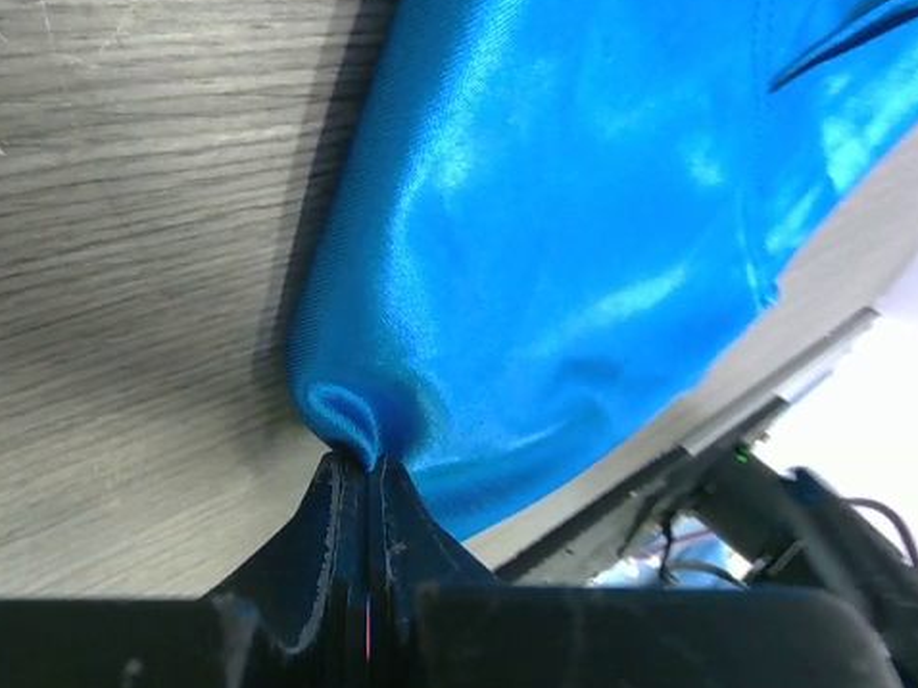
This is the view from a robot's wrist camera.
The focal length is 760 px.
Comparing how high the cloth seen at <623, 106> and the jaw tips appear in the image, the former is higher.
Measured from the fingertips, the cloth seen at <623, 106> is 3.5 inches away.
